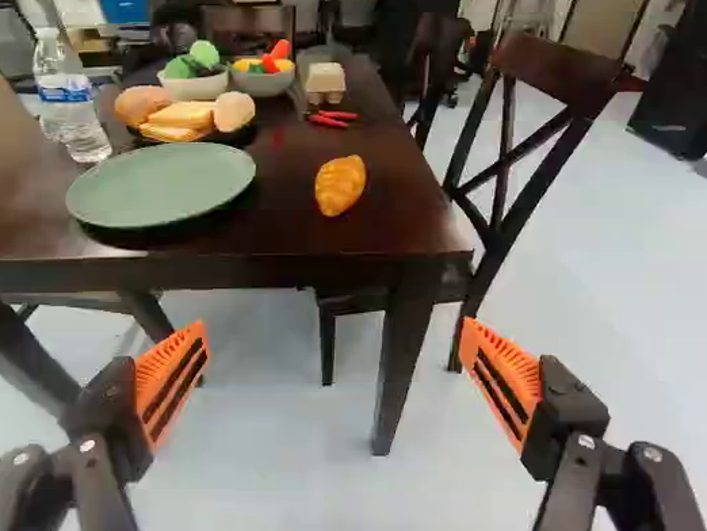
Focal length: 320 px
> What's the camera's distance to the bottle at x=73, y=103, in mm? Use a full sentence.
The bottle at x=73, y=103 is at a depth of 463 millimeters.
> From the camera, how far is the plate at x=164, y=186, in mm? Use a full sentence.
The estimated depth of the plate at x=164, y=186 from the camera is 454 millimeters.
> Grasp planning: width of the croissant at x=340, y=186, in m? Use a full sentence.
A grasp on the croissant at x=340, y=186 requires a jaw opening of about 0.070 meters.
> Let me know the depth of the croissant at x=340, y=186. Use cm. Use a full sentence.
Looking through the camera, the croissant at x=340, y=186 is about 41.1 centimeters away.
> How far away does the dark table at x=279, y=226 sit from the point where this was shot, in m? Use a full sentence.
The dark table at x=279, y=226 lies at roughly 0.398 meters from the camera.
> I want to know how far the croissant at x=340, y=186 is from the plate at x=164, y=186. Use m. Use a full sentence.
A string stretched from the croissant at x=340, y=186 to the plate at x=164, y=186 would measure 0.252 meters.
